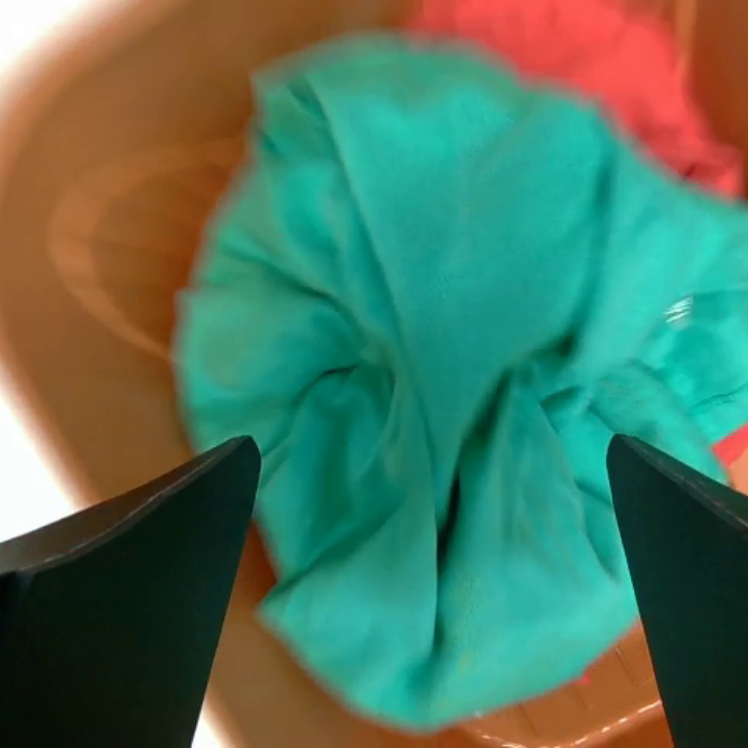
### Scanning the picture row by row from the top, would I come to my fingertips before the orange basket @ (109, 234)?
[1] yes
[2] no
2

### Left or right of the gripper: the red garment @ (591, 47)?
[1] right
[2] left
1

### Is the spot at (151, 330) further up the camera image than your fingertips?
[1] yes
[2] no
1

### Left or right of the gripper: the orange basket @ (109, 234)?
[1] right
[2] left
2

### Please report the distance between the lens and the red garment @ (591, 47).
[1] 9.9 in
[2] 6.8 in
1

